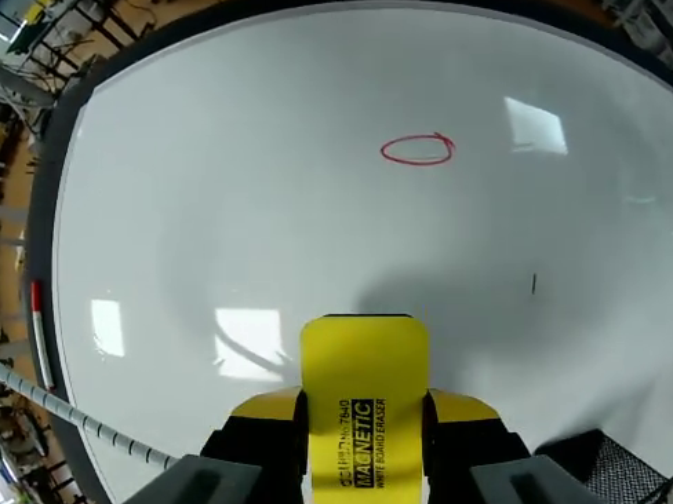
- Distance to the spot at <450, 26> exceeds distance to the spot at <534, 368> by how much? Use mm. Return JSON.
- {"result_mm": 27}
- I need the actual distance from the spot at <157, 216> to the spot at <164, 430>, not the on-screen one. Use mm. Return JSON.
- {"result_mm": 170}
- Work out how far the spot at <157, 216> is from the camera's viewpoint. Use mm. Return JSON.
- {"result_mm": 187}
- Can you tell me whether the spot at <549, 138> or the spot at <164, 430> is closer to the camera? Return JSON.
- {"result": "spot at <549, 138>"}
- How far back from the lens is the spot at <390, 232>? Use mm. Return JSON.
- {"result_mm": 162}
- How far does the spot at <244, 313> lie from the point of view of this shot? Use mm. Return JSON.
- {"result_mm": 171}
